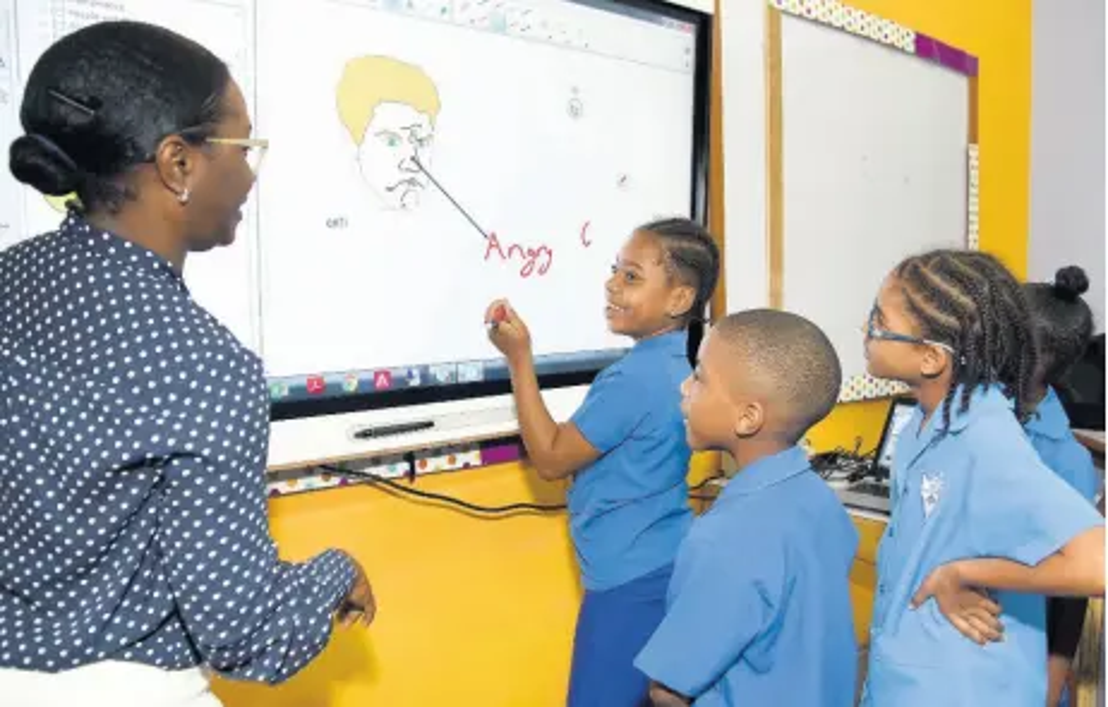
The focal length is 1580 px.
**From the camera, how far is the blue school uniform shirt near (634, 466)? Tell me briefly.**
Depth: 2.74m.

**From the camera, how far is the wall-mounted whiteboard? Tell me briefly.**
Depth: 3.85m.

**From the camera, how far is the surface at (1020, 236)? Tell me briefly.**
Depth: 4.65m.

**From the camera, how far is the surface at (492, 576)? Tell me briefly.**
Depth: 3.04m.

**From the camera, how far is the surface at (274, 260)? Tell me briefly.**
Depth: 2.53m.

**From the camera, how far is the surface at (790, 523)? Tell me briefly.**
Depth: 2.25m.

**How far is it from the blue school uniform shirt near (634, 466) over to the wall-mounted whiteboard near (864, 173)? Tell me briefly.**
Around 1.41m, point to point.

